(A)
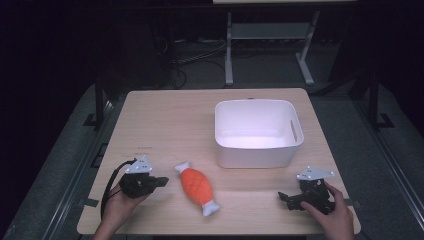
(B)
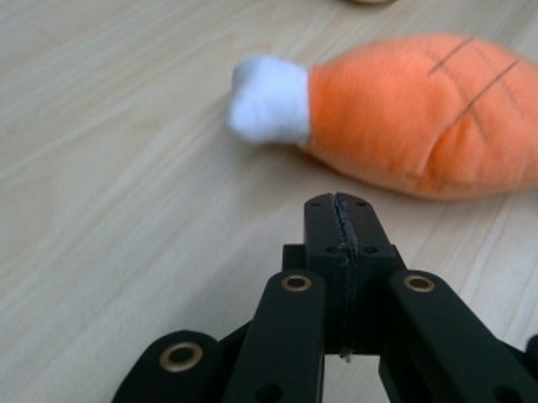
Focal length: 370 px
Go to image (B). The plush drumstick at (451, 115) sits 13 cm from the camera.
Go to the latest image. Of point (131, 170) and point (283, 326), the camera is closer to point (283, 326).
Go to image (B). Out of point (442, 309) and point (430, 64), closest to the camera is point (442, 309).
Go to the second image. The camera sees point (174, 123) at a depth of 19 cm.
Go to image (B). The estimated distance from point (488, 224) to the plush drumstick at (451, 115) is 6 cm.
